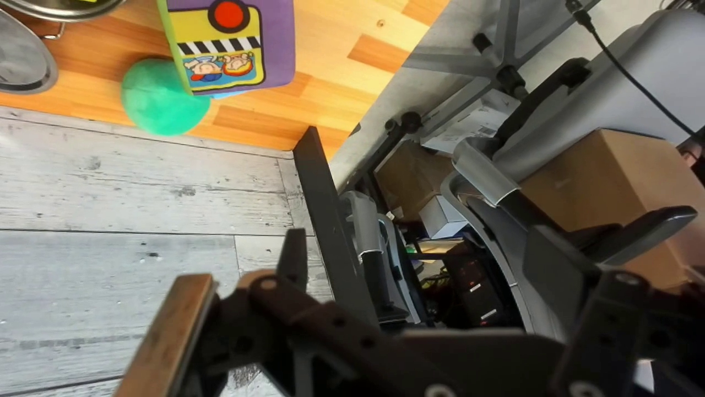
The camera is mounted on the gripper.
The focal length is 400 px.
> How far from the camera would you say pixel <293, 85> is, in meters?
Roughly 0.395 meters.
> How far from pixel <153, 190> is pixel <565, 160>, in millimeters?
705 millimeters
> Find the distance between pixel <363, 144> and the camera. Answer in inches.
It's roughly 52.5 inches from the lens.
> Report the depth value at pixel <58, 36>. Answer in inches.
It's about 10.9 inches away.
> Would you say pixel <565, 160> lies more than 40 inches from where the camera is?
no
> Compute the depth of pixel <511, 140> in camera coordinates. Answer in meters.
It's roughly 0.813 meters from the lens.
